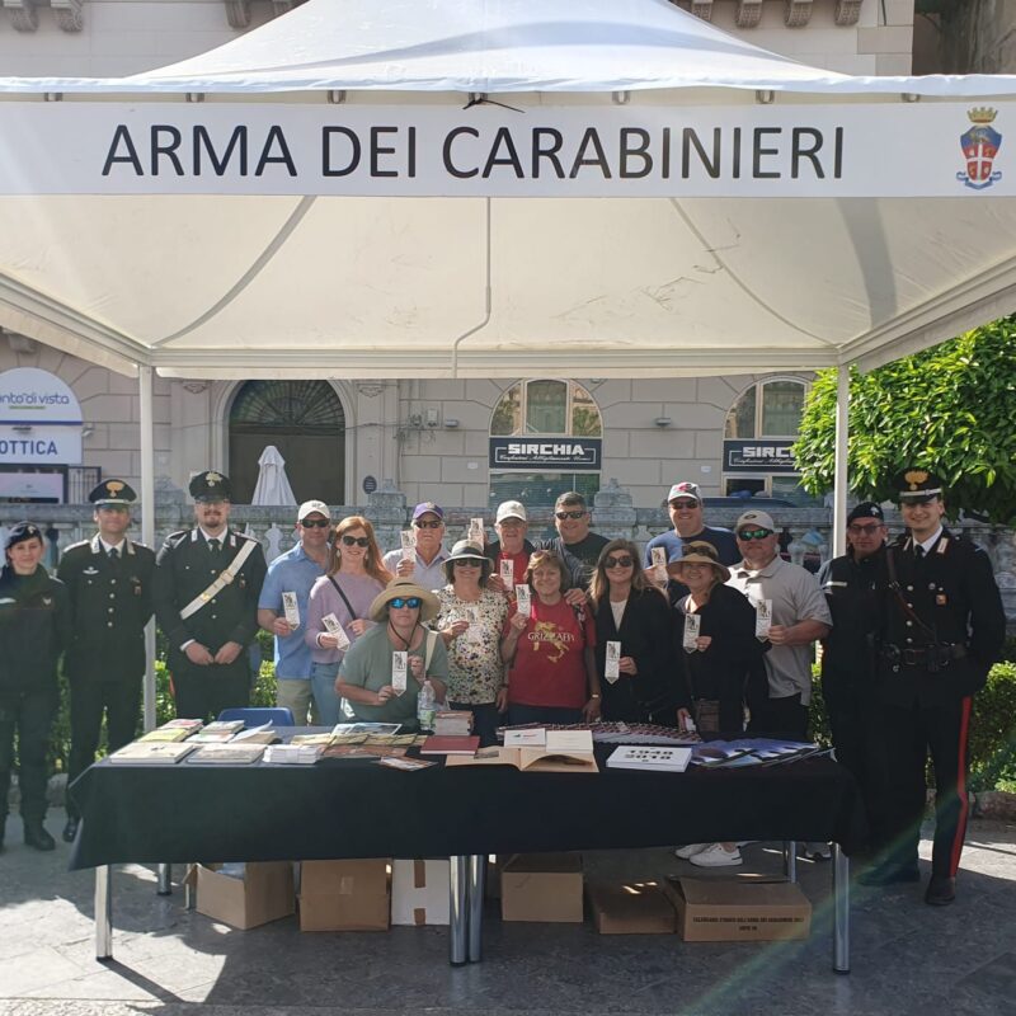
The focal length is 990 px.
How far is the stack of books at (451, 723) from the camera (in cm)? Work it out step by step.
Opposite edges: (434, 723), (472, 723)
Real size ≈ 18.0 cm
Apparent size = 472 - 434 = 38 px
Depth = focal length · real size / apparent size = 990 · 18.0 / 38 = 468.9 cm
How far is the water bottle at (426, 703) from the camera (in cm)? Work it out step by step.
Opposite edges: (426, 679), (426, 733)
Real size ≈ 26.8 cm
Apparent size = 733 - 679 = 54 px
Depth = focal length · real size / apparent size = 990 · 26.8 / 54 = 491.3 cm
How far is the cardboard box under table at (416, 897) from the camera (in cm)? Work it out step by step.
Opposite edges: (419, 860), (419, 926)
Real size ≈ 31.0 cm
Apparent size = 926 - 860 = 66 px
Depth = focal length · real size / apparent size = 990 · 31.0 / 66 = 465.0 cm
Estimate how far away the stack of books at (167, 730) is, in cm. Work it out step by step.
Opposite edges: (138, 740), (202, 723)
Real size ≈ 31.6 cm
Apparent size = √((202 - 138)² + (740 - 723)²) = 66 px
Depth = focal length · real size / apparent size = 990 · 31.6 / 66 = 474.0 cm
